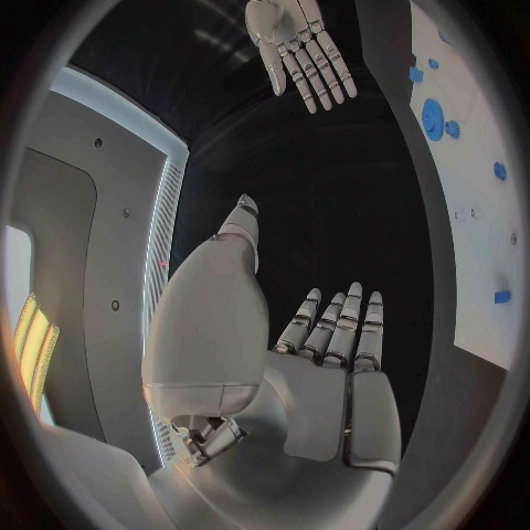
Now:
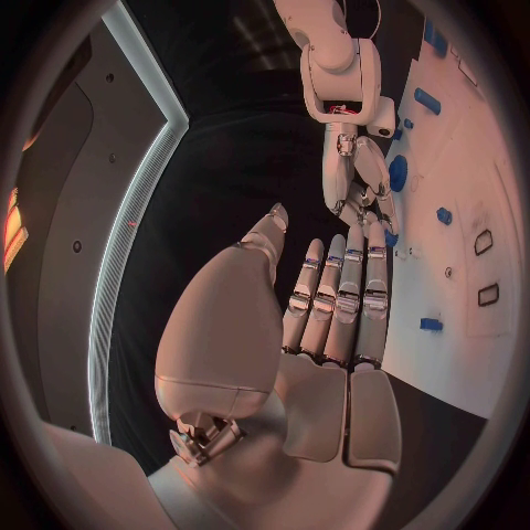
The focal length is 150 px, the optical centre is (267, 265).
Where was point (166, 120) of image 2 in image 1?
[165, 155]
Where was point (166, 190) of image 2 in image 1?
[185, 220]
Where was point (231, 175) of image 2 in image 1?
[244, 180]
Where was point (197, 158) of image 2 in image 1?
[206, 177]
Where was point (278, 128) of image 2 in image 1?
[277, 114]
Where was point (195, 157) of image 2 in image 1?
[204, 177]
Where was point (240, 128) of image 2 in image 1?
[239, 131]
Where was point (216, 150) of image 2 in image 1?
[223, 162]
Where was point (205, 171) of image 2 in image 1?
[218, 187]
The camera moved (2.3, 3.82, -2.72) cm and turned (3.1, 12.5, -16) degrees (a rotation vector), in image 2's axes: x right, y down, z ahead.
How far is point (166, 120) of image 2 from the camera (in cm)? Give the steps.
In image 1: (165, 155)
Lens distortion: too large to triangulate
Estimated depth ≈ 105.9 cm
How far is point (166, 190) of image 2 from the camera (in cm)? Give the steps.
In image 1: (185, 220)
Lens distortion: too large to triangulate
Estimated depth ≈ 103.9 cm
